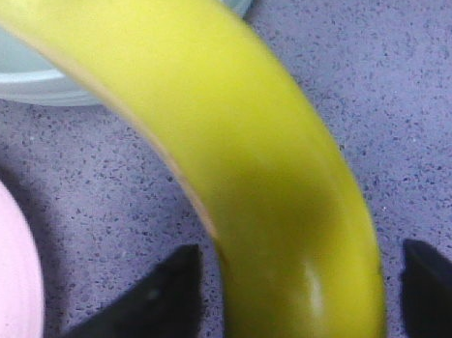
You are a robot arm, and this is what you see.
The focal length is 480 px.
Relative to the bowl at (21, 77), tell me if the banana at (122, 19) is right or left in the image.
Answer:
Right
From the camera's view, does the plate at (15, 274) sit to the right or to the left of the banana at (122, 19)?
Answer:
Left
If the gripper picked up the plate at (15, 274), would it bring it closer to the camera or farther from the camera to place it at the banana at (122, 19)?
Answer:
Closer
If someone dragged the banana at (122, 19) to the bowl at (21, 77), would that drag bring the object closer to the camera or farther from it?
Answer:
Farther
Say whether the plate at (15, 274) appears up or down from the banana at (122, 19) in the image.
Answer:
Down
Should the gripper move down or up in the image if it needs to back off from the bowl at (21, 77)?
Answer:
Down
